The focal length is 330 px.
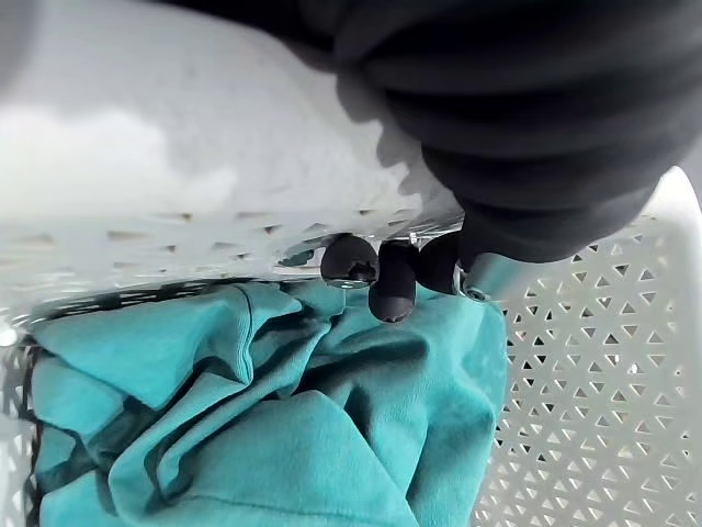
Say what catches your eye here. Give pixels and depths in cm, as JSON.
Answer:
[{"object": "teal cloth", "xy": [275, 429], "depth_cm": 10.7}]

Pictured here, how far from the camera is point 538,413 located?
0.189 metres

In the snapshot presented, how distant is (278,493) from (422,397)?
2.35 inches

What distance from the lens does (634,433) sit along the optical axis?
0.161m

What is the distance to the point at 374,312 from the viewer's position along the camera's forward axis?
104 millimetres

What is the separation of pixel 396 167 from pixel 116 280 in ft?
0.255

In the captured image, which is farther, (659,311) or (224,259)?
(659,311)

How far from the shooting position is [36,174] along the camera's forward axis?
0.042 metres

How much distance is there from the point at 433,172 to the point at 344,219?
0.022m

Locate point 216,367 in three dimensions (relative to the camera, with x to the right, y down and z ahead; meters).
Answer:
(-0.049, 0.032, 0.113)

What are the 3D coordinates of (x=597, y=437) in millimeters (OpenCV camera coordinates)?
(123, 85, 171)

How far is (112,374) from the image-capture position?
0.105m

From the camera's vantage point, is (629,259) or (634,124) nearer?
(634,124)

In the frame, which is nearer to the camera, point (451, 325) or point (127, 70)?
point (127, 70)

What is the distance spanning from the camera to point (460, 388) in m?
0.138

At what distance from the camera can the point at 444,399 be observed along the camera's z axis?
0.136 metres

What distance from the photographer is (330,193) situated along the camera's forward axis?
6.4cm
